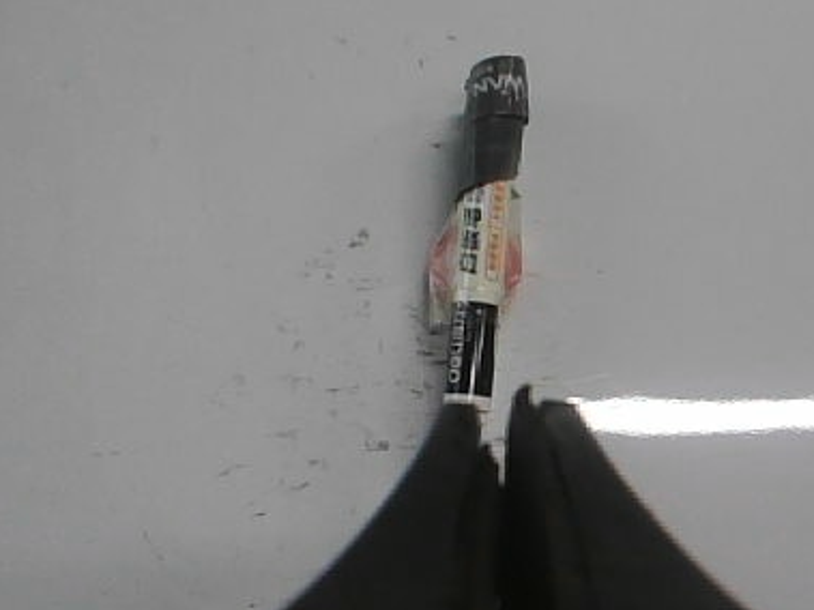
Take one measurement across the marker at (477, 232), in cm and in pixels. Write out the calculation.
Actual size ≈ 2.2 cm
Edge pixels: (446, 231), (517, 235)
Size in the image = √((517 − 446)² + (235 − 231)²) = 71 px
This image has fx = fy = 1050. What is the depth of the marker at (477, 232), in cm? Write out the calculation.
Depth = focal length × actual size ÷ size in the image = 1050 × 2.2 ÷ 71 = 32.5 cm
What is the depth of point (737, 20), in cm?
36.7
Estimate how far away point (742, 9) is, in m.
0.37
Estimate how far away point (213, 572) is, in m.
0.32
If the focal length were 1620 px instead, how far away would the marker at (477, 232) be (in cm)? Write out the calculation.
Depth = focal length × actual size ÷ size in the image = 1620 × 2.2 ÷ 71 = 50.2 cm
